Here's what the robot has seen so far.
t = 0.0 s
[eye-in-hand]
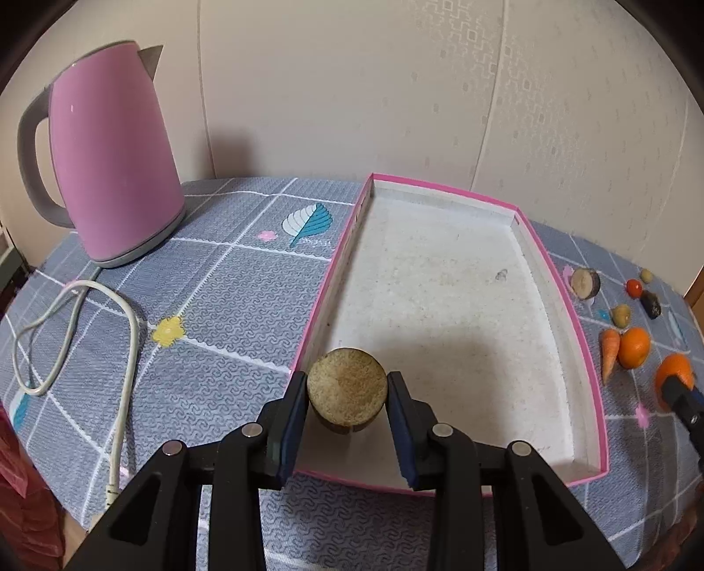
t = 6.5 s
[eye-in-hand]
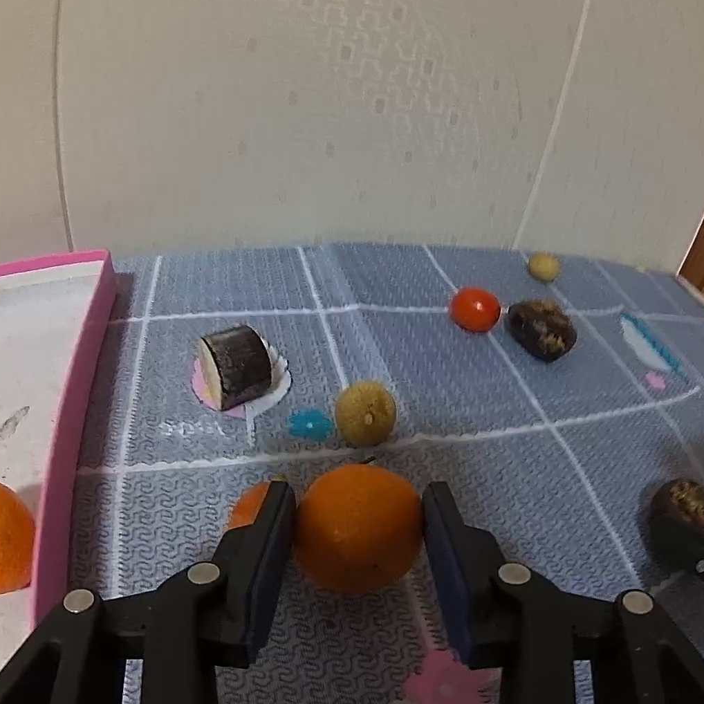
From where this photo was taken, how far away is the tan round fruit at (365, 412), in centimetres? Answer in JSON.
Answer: {"answer_cm": 17.0}
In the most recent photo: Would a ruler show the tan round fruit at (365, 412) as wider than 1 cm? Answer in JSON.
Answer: {"answer": true}
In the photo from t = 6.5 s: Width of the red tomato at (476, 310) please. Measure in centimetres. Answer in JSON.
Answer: {"answer_cm": 3.2}
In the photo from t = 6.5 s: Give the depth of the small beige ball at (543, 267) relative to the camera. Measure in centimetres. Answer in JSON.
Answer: {"answer_cm": 32.6}
